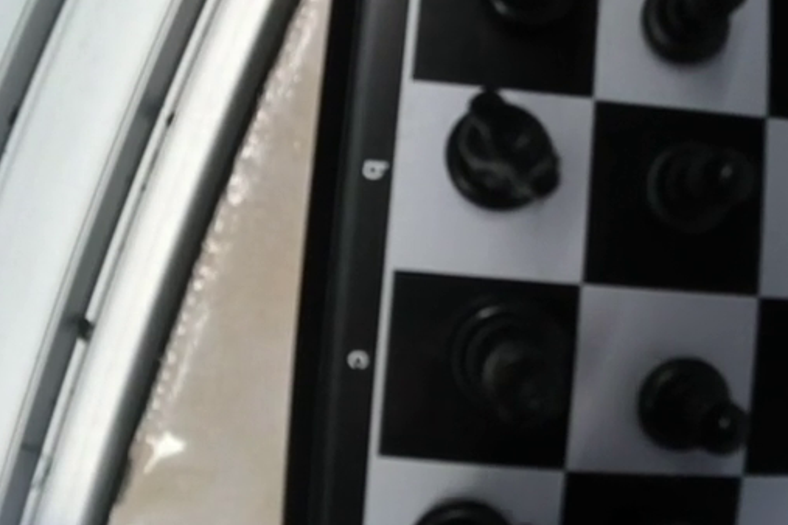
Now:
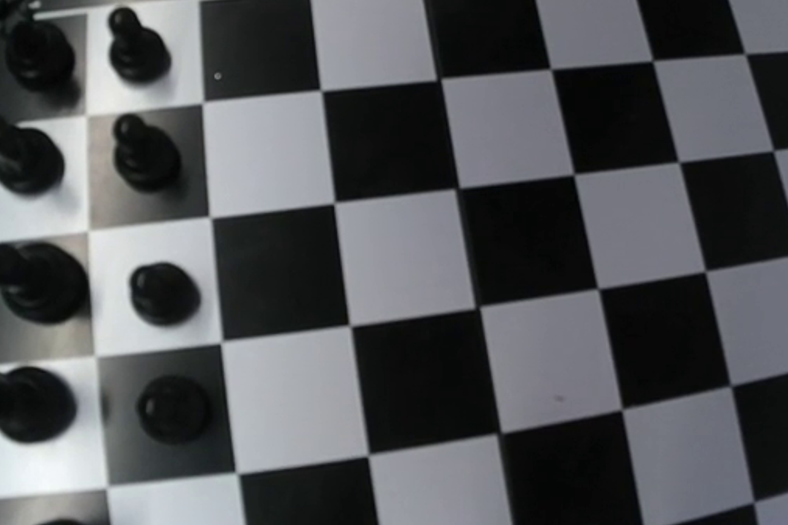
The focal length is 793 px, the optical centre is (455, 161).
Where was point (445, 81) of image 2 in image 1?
out of view
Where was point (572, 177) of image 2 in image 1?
out of view
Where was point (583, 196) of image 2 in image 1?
out of view
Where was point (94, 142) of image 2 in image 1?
[601, 144]
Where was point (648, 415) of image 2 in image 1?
out of view
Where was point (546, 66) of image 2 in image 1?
out of view
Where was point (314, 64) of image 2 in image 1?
out of view
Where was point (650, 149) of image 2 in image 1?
out of view
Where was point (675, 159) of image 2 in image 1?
out of view
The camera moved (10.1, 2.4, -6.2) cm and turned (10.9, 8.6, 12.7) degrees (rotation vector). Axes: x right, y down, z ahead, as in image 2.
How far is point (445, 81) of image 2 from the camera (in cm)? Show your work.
Match in image 1: out of view, so can't triangulate
Depth by eye ≈ 21.6 cm
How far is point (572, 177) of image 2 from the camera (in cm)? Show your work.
Match in image 1: out of view, so can't triangulate
Depth by eye ≈ 21.2 cm
